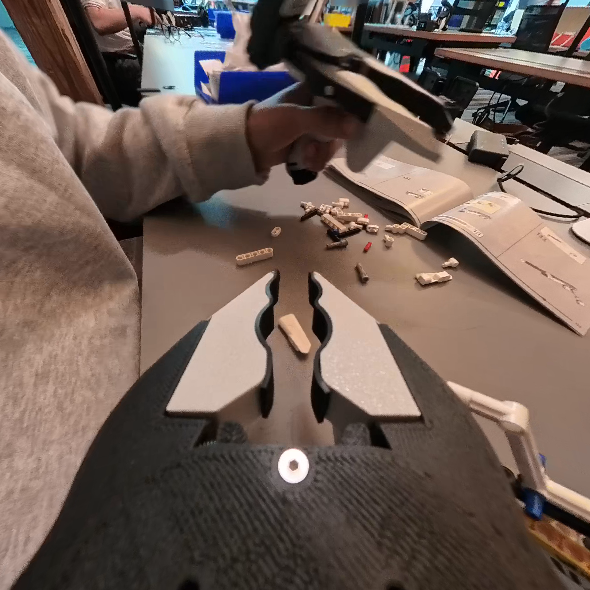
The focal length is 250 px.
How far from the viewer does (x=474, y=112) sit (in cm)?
321.3

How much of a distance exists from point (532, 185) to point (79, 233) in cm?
61.7

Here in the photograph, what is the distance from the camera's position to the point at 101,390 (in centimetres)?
15.7

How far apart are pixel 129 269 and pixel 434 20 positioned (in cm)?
274.1

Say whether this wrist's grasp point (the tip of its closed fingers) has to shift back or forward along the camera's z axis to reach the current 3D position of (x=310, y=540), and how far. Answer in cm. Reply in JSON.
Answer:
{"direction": "back", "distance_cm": 11.2}

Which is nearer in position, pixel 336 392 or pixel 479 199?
pixel 336 392

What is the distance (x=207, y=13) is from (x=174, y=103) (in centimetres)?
263.9

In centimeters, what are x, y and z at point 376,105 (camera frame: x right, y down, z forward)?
(6.0, -13.8, 18.1)

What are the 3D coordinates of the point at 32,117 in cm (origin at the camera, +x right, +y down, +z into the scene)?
(-16.8, -11.4, 15.8)

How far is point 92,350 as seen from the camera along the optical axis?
0.163m

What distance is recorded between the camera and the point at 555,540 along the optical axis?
0.096 m

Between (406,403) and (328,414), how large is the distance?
23 mm

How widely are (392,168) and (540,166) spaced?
1.076 ft

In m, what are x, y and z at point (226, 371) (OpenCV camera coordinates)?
(-0.021, 0.023, 0.074)

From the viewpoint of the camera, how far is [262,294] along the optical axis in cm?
11.0

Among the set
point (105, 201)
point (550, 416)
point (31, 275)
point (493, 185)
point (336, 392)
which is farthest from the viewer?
point (493, 185)

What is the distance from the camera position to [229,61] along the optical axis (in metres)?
0.400

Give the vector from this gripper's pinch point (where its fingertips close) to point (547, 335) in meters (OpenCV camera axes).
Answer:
(0.221, 0.050, 0.064)

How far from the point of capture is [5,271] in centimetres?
13.6

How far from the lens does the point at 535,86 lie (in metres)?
1.335

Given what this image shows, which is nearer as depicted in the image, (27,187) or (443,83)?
(27,187)

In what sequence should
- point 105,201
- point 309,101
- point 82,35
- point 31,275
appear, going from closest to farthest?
point 31,275 → point 309,101 → point 105,201 → point 82,35

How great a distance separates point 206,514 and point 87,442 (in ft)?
0.492

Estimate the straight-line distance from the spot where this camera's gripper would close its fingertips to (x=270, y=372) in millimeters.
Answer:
87

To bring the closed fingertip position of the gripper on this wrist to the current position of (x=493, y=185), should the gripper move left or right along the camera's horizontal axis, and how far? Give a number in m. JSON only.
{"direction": "right", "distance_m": 0.324}

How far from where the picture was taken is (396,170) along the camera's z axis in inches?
15.21

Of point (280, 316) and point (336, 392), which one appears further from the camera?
point (280, 316)
